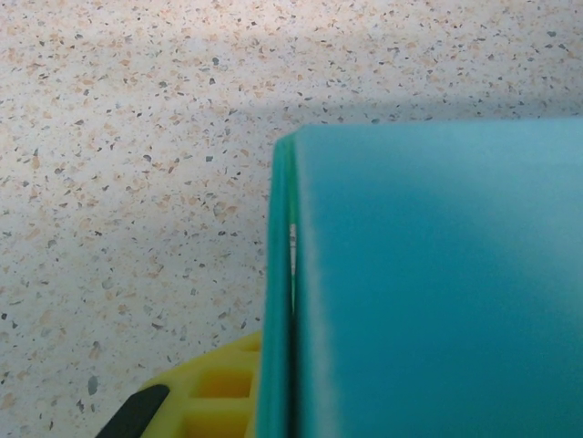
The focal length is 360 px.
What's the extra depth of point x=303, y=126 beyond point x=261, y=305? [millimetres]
Point x=303, y=126 is farther by 28 mm.

